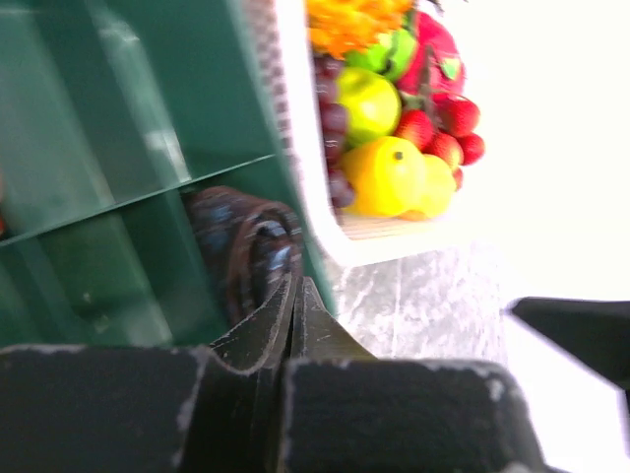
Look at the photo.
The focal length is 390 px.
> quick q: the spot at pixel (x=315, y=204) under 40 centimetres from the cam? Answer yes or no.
yes
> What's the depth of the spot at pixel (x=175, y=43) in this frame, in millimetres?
220
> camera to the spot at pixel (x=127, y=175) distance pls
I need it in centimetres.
19.6
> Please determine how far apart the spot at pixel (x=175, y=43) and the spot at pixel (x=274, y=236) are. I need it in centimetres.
13.1
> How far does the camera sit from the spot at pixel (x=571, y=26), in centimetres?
60.9
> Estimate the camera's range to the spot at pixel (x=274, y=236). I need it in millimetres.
187
